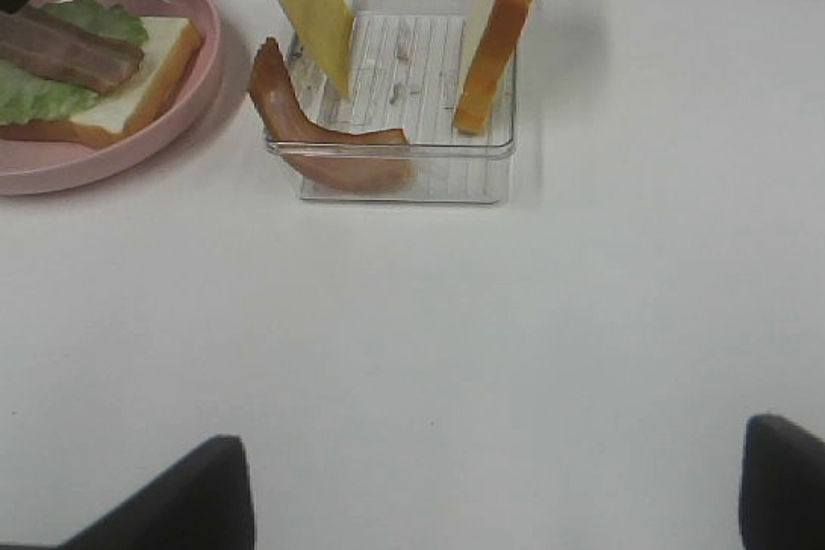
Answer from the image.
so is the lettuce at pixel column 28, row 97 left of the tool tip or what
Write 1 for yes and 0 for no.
1
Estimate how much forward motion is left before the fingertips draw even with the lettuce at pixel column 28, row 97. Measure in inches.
13.9 in
